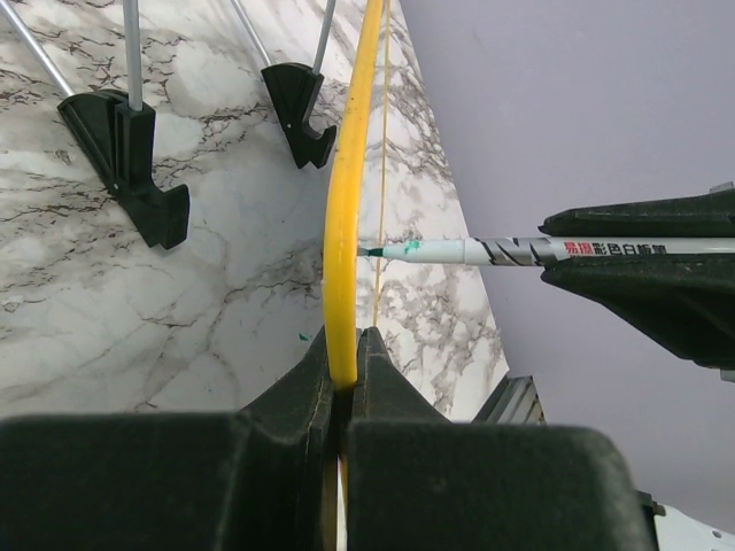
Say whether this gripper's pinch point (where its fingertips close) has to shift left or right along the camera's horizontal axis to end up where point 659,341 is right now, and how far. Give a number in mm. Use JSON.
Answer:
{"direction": "right", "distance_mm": 114}

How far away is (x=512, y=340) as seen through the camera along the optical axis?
665 millimetres

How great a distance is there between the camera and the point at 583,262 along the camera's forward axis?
14.0cm

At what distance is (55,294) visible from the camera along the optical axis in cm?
18.0

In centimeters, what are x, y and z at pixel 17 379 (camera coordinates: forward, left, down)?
(16.3, 12.9, 3.6)

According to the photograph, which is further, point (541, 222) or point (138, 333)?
point (541, 222)

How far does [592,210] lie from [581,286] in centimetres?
2.5

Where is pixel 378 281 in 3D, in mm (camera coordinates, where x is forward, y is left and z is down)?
(390, -7, 1)

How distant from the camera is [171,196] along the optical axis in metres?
0.20

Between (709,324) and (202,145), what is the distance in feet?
0.85

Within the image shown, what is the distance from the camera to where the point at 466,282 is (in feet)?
1.85

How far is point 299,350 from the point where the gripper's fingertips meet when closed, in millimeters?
147

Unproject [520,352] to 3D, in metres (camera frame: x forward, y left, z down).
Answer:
(0.664, -0.222, 0.106)

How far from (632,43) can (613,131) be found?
0.10 m

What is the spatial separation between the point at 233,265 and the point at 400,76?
1.278ft

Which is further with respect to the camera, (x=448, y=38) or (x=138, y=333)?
(x=448, y=38)

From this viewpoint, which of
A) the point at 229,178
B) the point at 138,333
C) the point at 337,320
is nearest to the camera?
the point at 337,320

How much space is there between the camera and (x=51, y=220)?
185 millimetres

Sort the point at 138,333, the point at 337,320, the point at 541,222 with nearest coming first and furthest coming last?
the point at 337,320 → the point at 138,333 → the point at 541,222

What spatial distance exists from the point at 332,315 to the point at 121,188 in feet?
0.55

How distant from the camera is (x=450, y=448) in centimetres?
3.1

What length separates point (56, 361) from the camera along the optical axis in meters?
0.17

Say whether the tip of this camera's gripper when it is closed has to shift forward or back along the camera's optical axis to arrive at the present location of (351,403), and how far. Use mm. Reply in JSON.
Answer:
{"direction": "back", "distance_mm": 64}

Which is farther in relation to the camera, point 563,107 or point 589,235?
point 563,107

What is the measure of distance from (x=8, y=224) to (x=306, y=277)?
17.0cm

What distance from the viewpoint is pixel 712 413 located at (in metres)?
0.55

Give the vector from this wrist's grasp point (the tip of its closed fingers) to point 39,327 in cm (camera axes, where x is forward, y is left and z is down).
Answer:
(2.3, 12.2, -0.1)
